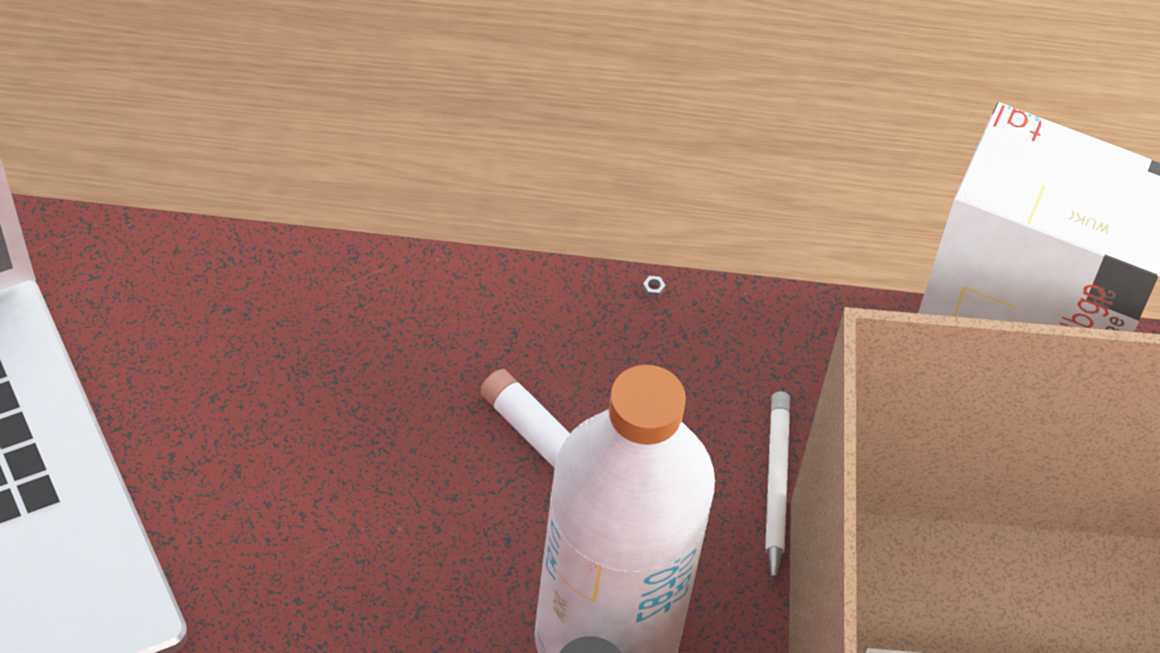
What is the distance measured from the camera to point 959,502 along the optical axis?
126.6 centimetres

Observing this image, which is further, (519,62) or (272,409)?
(519,62)

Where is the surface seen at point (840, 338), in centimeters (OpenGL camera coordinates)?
(11.3, -0.5, -114.7)

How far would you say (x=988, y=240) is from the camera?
1208 millimetres

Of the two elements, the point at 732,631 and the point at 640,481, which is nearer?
the point at 640,481

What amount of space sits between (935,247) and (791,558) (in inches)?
48.69

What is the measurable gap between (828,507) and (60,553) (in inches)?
14.19

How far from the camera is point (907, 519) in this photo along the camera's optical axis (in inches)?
50.38

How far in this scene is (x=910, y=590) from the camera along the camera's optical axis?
1.258 m

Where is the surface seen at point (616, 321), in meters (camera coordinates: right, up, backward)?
(0.018, 0.002, -1.335)

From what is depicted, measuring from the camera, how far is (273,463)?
4.185 feet

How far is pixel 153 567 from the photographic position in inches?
48.30

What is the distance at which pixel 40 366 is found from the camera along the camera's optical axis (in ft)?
4.208

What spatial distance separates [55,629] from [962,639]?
0.422m

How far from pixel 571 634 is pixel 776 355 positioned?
0.729 feet

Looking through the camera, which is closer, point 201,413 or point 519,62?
point 201,413

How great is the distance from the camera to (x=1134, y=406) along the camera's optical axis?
3.893 ft
